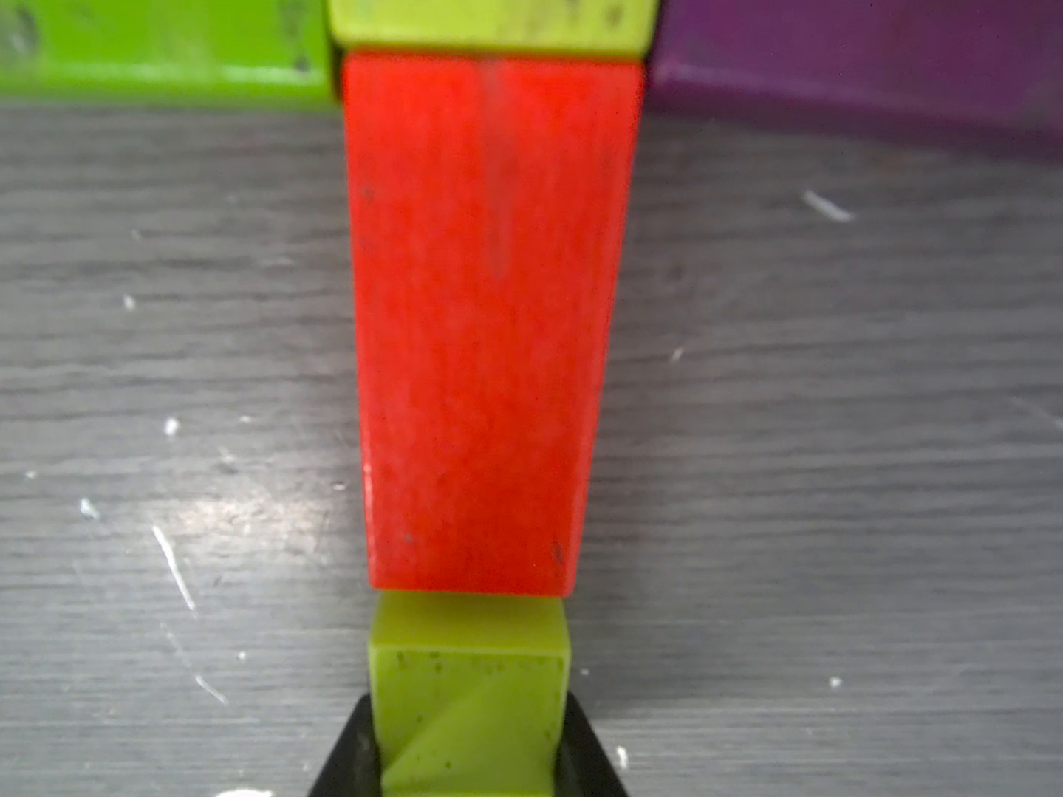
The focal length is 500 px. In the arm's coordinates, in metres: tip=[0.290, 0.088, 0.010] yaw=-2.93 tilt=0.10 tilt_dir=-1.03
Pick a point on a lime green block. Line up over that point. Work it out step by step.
Lime green block: at (470, 659)
Spot straight below the gripper: (477, 716)
Offset right in the picture: about -0.001 m
Offset up in the picture: about 0.029 m
Picture right, in the arm's axes = (cos(yaw), sin(yaw)) = (cos(-2.93), sin(-2.93)) = (-0.978, -0.210)
Picture up, in the arm's axes = (-sin(yaw), cos(yaw)) = (0.210, -0.978)
Move = offset right * picture right + offset up * picture up = -0.001 * (-0.978, -0.210) + 0.029 * (0.210, -0.978) = (0.007, -0.028) m
Target = tip + move = (0.290, 0.088) + (0.007, -0.028) = (0.297, 0.060) m
Length of the move = sqrt(0.007^2 + (-0.028)^2) = 0.029 m
Already lined up (within 0.02 m)? 0.029 >= 0.02, so no
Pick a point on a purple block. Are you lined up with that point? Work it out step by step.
Purple block: at (1027, 71)
Spot straight below the gripper: (477, 716)
Offset right in the picture: about 0.052 m
Offset up in the picture: about 0.095 m
Picture right, in the arm's axes = (cos(yaw), sin(yaw)) = (cos(-2.93), sin(-2.93)) = (-0.978, -0.210)
Picture up, in the arm's axes = (-sin(yaw), cos(yaw)) = (0.210, -0.978)
Move = offset right * picture right + offset up * picture up = 0.052 * (-0.978, -0.210) + 0.095 * (0.210, -0.978) = (-0.031, -0.104) m
Target = tip + move = (0.290, 0.088) + (-0.031, -0.104) = (0.259, -0.016) m
Length of the move = sqrt((-0.031)^2 + (-0.104)^2) = 0.109 m
Lined up (within 0.02 m)? 0.109 >= 0.02, so no
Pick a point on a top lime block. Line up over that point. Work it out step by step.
Top lime block: at (180, 43)
Spot straight below the gripper: (477, 716)
Offset right in the picture: about -0.029 m
Offset up in the picture: about 0.097 m
Picture right, in the arm's axes = (cos(yaw), sin(yaw)) = (cos(-2.93), sin(-2.93)) = (-0.978, -0.210)
Picture up, in the arm's axes = (-sin(yaw), cos(yaw)) = (0.210, -0.978)
Move = offset right * picture right + offset up * picture up = -0.029 * (-0.978, -0.210) + 0.097 * (0.210, -0.978) = (0.049, -0.089) m
Target = tip + move = (0.290, 0.088) + (0.049, -0.089) = (0.339, -0.001) m
Length of the move = sqrt(0.049^2 + (-0.089)^2) = 0.102 m
Already lined up (within 0.02 m)? 0.102 >= 0.02, so no
